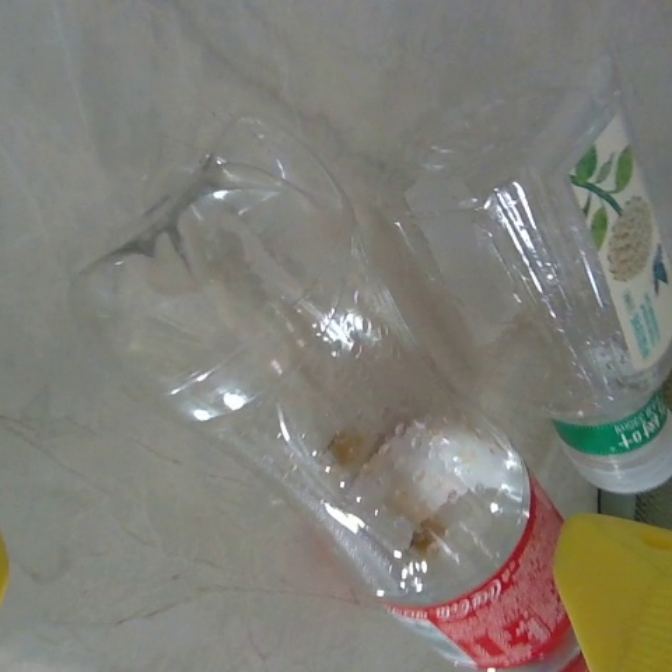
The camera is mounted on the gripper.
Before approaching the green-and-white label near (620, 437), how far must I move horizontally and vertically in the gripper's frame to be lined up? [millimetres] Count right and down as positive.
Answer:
+125, +47
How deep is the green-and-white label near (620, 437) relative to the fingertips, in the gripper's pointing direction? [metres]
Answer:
0.093
